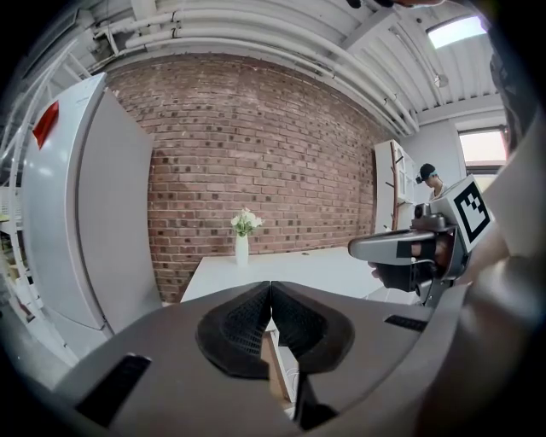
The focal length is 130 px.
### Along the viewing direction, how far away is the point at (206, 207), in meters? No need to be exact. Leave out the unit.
0.78

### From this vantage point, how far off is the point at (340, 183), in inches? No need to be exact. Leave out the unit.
44

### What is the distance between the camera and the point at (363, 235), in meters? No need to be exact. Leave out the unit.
1.30

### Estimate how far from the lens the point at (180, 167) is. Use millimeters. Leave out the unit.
701

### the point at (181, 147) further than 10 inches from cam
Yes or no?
Yes

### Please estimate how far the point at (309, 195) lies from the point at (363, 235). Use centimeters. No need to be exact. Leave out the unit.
89

